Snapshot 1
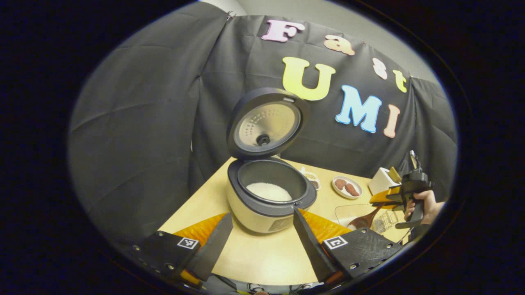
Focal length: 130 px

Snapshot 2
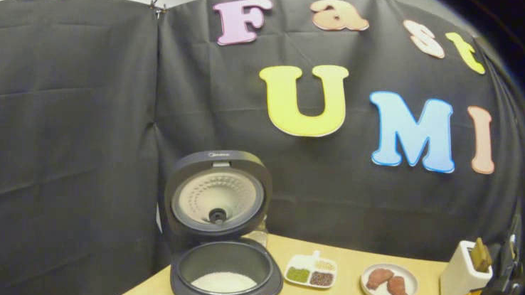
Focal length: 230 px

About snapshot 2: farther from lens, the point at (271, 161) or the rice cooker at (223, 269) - The point at (271, 161)
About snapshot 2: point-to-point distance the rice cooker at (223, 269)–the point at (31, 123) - 91.0 cm
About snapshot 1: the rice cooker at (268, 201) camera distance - 28.3 cm
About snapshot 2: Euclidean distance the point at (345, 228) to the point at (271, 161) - 45.0 cm
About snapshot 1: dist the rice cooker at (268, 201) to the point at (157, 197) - 75.4 cm
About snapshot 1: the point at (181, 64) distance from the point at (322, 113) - 97.1 cm
